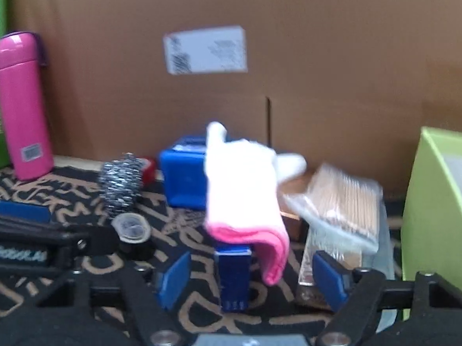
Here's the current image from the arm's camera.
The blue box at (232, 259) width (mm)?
18 mm.
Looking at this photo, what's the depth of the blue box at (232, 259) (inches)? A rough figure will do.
6 in.
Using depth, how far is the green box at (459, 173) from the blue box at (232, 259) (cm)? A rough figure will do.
19 cm.
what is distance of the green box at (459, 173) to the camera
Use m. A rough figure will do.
0.19 m.
